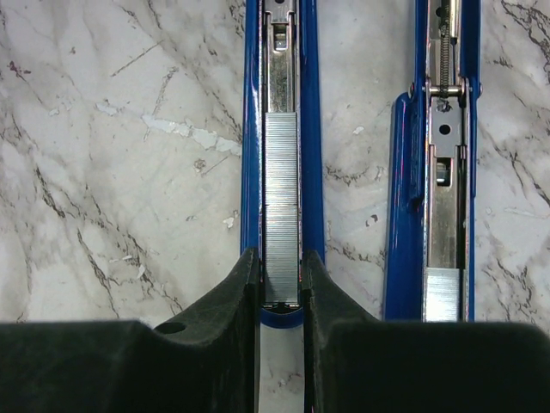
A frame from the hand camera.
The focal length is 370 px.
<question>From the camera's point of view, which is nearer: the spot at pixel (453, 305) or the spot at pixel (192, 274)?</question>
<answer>The spot at pixel (453, 305).</answer>
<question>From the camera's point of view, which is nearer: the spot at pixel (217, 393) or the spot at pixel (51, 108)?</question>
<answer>The spot at pixel (217, 393).</answer>
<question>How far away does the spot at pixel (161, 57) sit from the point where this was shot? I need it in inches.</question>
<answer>7.4 inches.</answer>
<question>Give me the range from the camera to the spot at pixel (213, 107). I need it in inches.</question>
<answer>7.1 inches.</answer>
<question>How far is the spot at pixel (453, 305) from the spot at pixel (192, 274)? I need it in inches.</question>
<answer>4.4 inches.</answer>
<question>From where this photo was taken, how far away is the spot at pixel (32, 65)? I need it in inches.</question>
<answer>8.0 inches.</answer>
